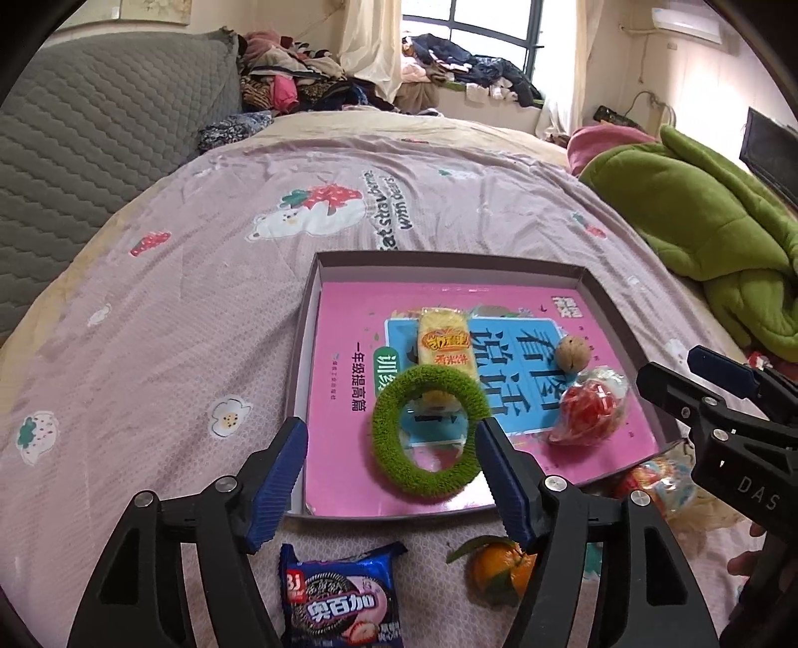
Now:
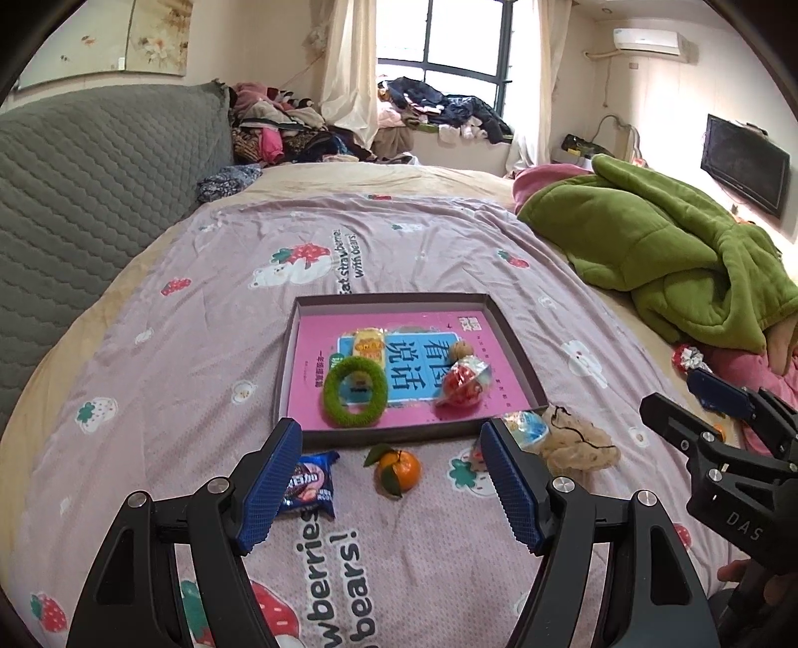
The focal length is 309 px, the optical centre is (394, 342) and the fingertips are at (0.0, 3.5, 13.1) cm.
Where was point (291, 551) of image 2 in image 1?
out of view
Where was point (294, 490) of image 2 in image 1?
[332, 623]
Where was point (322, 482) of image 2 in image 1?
[385, 611]
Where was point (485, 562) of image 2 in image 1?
out of view
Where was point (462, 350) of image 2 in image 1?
[580, 352]
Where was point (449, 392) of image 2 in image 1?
[578, 426]
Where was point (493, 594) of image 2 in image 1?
out of view
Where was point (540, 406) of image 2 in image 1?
[669, 442]
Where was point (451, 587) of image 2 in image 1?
out of view
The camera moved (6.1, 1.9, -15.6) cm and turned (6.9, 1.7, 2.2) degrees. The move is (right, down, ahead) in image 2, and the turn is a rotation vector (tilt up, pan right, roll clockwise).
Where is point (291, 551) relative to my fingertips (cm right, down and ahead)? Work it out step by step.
In image 1: out of view, so can't triangulate
Depth ≈ 21.1 cm
Right of the camera ≈ -8.9 cm
Down from the camera ≈ 18.1 cm
From the fingertips = (right, down, depth) − fingertips = (-8.9, 18.1, 21.1) − (0.0, 3.5, 13.1) = (-8.9, 14.6, 8.0) cm
Between the fingers? no
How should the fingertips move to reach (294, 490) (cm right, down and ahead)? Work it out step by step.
In image 1: (332, 623)
Lens distortion: too large to triangulate
Depth ≈ 23.9 cm
Right of the camera ≈ -8.8 cm
Down from the camera ≈ 13.1 cm
From the fingertips = (right, down, depth) − fingertips = (-8.8, 13.1, 23.9) − (0.0, 3.5, 13.1) = (-8.8, 9.6, 10.8) cm
Between the fingers? no
